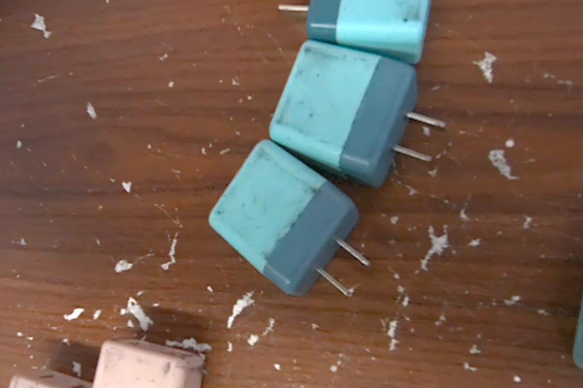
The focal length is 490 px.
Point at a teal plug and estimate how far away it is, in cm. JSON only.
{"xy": [283, 216], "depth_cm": 18.7}
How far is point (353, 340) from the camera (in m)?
0.201
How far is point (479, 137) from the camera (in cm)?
19.5
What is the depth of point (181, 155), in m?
0.234
